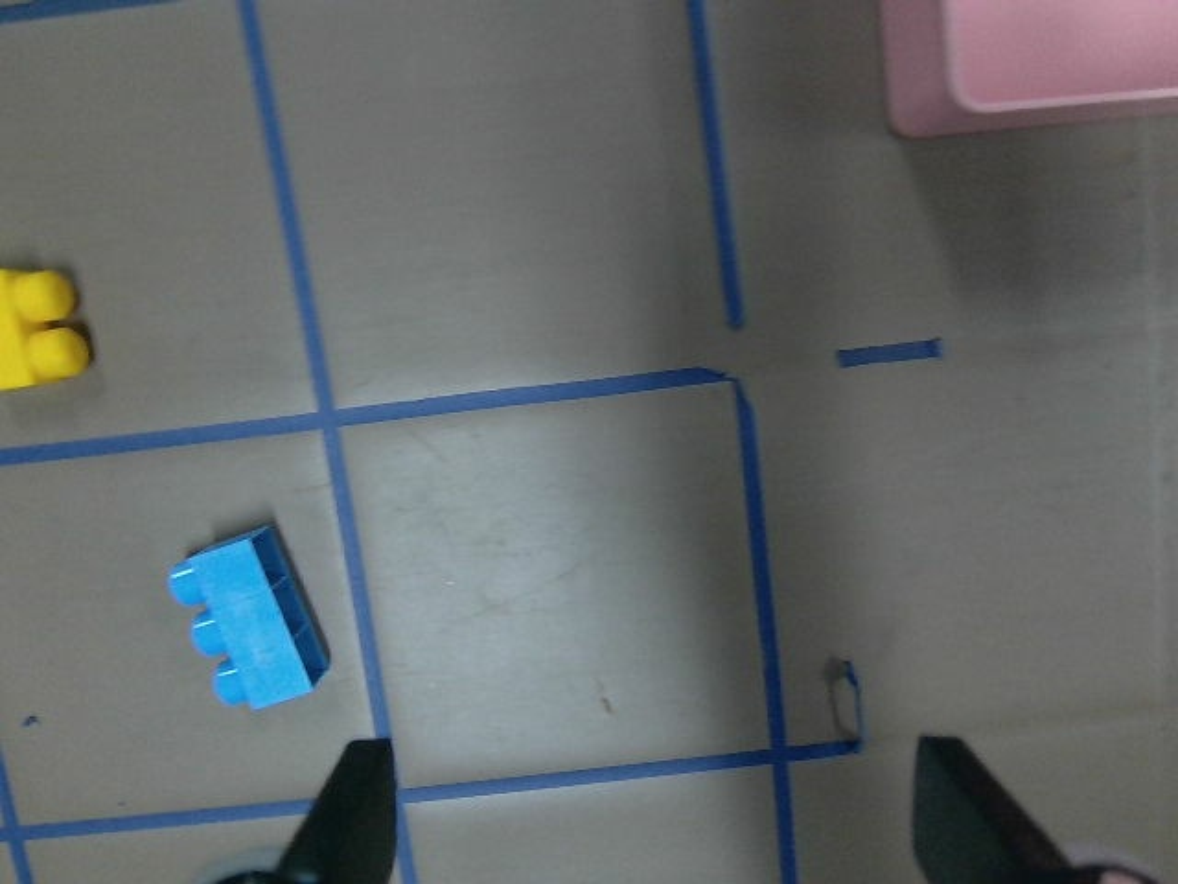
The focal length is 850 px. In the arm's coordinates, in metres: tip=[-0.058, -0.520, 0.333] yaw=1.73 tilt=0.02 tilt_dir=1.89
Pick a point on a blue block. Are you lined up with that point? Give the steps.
Blue block: at (254, 625)
Where the gripper would land: (608, 479)
Offset right in the picture ≈ -0.201 m
Offset up in the picture ≈ -0.074 m
Picture right, in the arm's axes = (cos(yaw), sin(yaw)) = (cos(1.73), sin(1.73)) = (-0.159, 0.987)
Picture up, in the arm's axes = (-sin(yaw), cos(yaw)) = (-0.987, -0.159)
Move = offset right × picture right + offset up × picture up = -0.201 × (-0.159, 0.987) + (-0.074) × (-0.987, -0.159) = (0.105, -0.187) m
Target = tip + move = (-0.058, -0.520) + (0.105, -0.187) = (0.047, -0.707) m
Length of the move = √(0.105² + (-0.187)²) = 0.214 m
Lined up (within 0.02 m)? 0.214 ≥ 0.02, so no
